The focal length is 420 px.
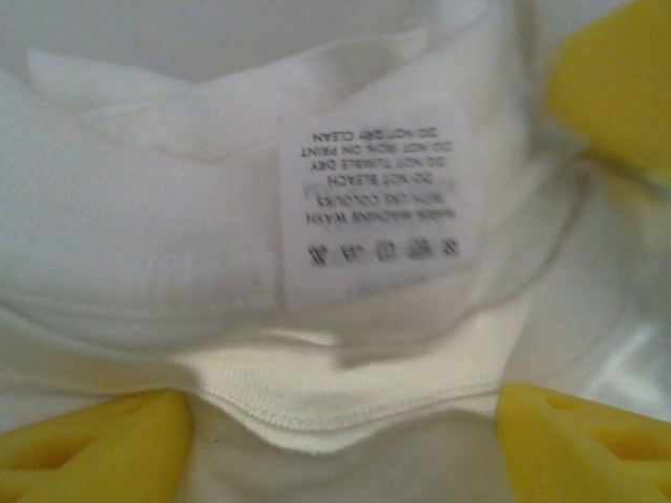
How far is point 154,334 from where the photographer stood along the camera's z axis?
9.8 centimetres

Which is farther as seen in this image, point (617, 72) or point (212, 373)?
point (212, 373)

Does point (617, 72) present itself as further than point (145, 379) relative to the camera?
No

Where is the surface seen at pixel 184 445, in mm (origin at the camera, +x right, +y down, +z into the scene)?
(-34, 44, 95)

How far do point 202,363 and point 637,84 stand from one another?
104mm

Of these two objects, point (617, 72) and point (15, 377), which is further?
point (15, 377)

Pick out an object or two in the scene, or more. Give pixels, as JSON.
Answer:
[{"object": "ribbed collar", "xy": [347, 384]}, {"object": "care label", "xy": [373, 204]}]

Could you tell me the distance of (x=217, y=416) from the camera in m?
0.104

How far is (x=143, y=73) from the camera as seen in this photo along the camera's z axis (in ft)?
0.381

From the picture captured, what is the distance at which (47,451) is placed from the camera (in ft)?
0.234

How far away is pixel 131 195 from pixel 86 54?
0.050m

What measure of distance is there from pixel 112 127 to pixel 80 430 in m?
0.074

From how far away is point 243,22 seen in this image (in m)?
0.139

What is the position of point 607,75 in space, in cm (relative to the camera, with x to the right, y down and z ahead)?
(4.5, -2.9, 6.8)

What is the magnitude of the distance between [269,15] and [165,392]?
0.409 ft

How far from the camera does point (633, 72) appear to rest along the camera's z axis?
6.4cm

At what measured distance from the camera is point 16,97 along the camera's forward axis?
104 mm

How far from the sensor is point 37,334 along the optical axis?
0.305 ft
